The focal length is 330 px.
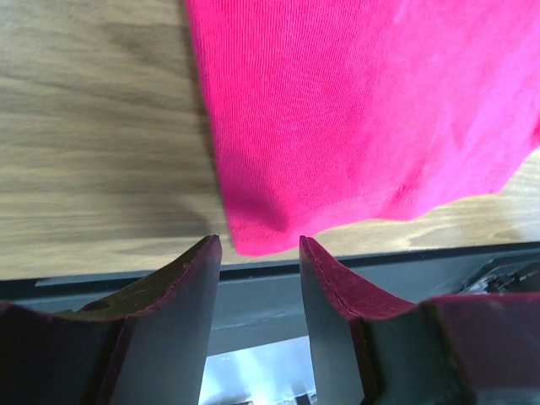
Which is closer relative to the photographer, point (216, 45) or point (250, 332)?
point (216, 45)

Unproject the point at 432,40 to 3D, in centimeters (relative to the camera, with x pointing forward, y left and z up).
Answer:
(10.8, -5.3, 5.5)

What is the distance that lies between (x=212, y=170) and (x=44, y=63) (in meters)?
0.059

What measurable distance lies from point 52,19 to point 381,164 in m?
0.128

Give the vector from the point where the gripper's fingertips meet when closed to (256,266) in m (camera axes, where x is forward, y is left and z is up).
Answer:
(0.054, 0.004, -0.020)

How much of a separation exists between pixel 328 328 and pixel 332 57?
0.079m

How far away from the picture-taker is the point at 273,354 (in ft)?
1.168

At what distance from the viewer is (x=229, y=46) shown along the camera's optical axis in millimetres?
88

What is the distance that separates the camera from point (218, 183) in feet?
0.425

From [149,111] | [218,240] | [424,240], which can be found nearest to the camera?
[149,111]

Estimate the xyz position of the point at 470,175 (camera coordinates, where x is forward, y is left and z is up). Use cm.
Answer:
(17.9, -10.9, 1.7)

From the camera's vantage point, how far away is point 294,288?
0.775ft

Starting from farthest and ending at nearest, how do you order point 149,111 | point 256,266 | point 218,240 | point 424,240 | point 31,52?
1. point 424,240
2. point 256,266
3. point 218,240
4. point 149,111
5. point 31,52

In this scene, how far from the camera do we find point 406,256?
27.0cm

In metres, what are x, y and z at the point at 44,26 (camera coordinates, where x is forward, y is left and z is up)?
(0.073, 0.051, 0.040)

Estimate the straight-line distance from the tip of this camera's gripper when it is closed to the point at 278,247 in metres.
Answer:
0.028

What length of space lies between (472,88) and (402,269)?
18.0 centimetres

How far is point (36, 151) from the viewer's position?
95 millimetres

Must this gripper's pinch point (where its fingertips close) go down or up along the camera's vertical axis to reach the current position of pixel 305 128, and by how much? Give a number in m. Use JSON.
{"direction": "up", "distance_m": 0.045}

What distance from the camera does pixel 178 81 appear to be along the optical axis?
0.303 feet

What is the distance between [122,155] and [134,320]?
2.45 inches

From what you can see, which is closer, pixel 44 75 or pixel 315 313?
pixel 44 75

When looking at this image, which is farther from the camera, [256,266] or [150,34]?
[256,266]

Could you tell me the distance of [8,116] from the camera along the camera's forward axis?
0.085 m

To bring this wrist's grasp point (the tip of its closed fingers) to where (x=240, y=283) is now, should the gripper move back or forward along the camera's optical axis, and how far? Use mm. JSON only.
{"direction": "forward", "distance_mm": 55}

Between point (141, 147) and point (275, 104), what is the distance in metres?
0.045

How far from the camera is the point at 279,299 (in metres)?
0.244
